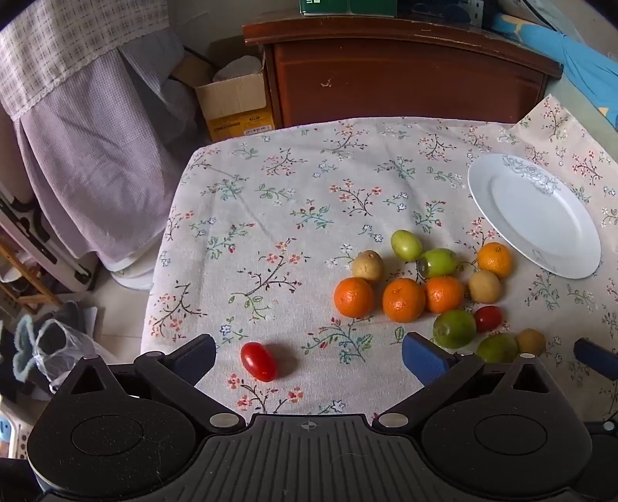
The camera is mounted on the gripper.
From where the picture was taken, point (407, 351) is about 0.132 metres away.
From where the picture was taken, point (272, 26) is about 0.244 metres away.
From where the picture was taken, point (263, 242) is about 0.265 metres away.
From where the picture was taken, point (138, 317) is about 0.593 metres away.
